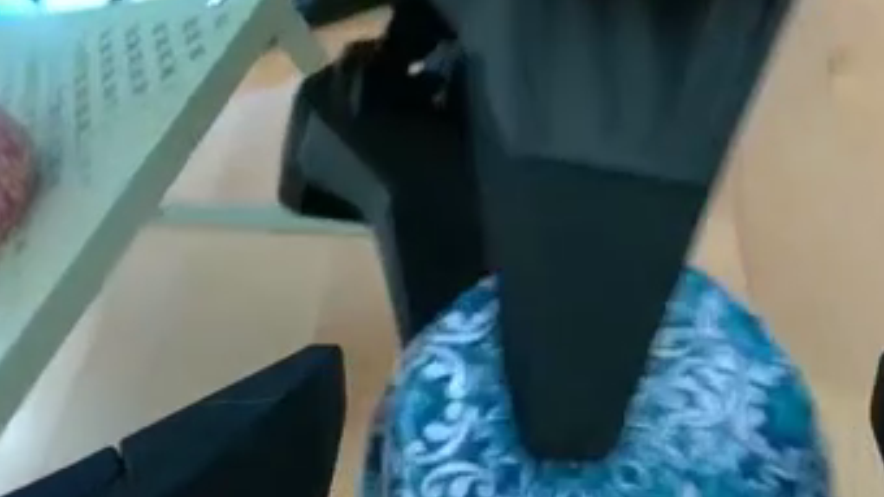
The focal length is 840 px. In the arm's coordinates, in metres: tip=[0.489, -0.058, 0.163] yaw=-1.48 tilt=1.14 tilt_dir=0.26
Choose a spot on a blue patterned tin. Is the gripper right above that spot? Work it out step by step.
Blue patterned tin: at (596, 477)
Going straight down, the gripper lands at: (605, 384)
Offset right in the image ≈ -0.002 m
Offset up in the image ≈ -0.013 m
Image right, in the arm's axes = (cos(yaw), sin(yaw)) = (cos(-1.48), sin(-1.48)) = (0.091, -0.996)
Image up, in the arm's axes = (-sin(yaw), cos(yaw)) = (0.996, 0.091)
Move = offset right × image right + offset up × image up = -0.002 × (0.091, -0.996) + (-0.013) × (0.996, 0.091) = (-0.013, 0.001) m
Target = tip + move = (0.489, -0.058) + (-0.013, 0.001) = (0.476, -0.057) m
Length of the move = √((-0.013)² + 0.001²) = 0.013 m
Lined up (within 0.02 m)? 0.013 < 0.02, so yes
